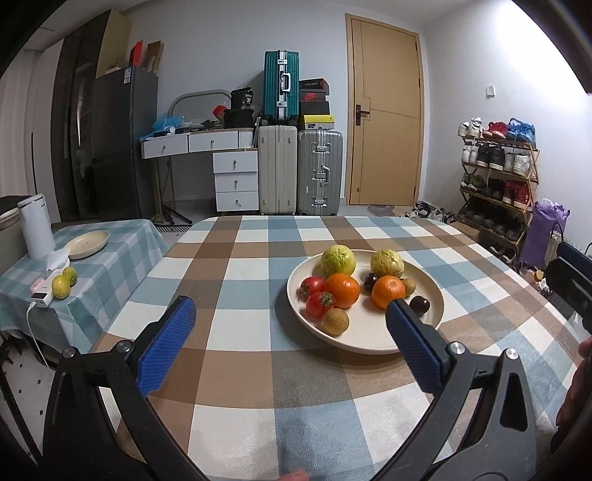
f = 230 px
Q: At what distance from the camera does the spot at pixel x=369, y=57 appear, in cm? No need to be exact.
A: 176 centimetres
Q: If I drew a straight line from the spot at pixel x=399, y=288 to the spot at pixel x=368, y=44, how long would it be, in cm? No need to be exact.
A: 262 centimetres
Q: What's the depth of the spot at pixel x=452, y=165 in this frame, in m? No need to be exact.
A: 1.78 metres
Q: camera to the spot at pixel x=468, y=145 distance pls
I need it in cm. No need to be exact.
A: 128 centimetres
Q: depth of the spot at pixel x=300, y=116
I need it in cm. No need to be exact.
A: 165 centimetres
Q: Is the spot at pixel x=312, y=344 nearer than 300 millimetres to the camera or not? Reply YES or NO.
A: YES
